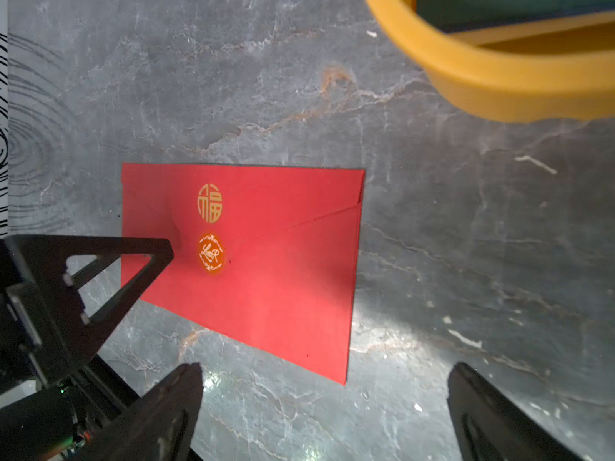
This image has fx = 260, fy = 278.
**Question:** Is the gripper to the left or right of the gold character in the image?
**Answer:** right

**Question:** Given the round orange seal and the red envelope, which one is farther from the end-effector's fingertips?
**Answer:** round orange seal

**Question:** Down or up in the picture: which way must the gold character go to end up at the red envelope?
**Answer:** down

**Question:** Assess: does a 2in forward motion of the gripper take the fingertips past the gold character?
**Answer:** no

